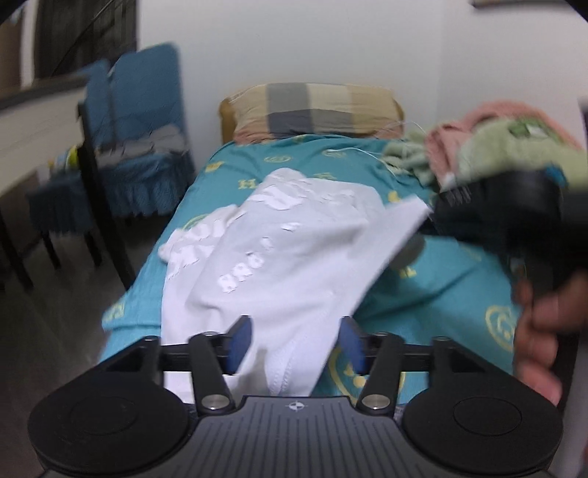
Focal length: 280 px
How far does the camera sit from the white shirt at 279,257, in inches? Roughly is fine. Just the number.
10
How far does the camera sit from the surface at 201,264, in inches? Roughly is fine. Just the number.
11
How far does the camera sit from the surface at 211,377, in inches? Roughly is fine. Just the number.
3
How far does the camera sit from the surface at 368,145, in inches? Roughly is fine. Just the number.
35
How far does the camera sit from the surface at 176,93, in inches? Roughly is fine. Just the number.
41
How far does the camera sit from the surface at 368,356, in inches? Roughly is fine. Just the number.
4
